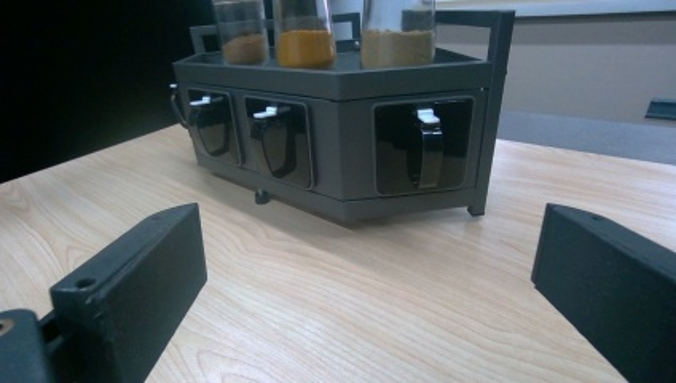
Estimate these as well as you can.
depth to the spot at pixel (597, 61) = 122.3 centimeters.
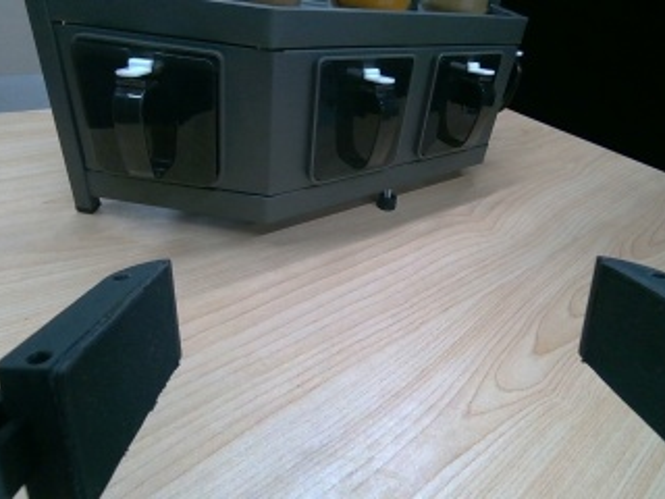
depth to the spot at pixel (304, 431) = 20.7 centimeters.
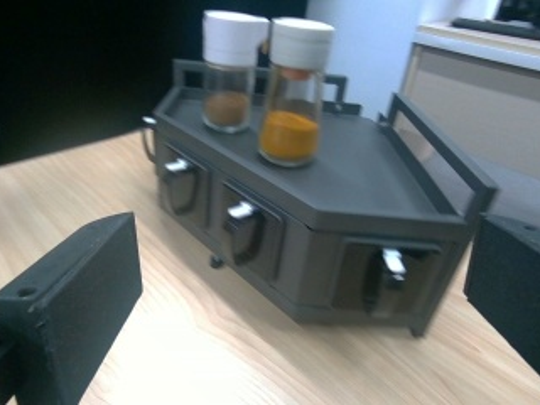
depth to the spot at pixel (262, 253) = 36.4 centimeters.
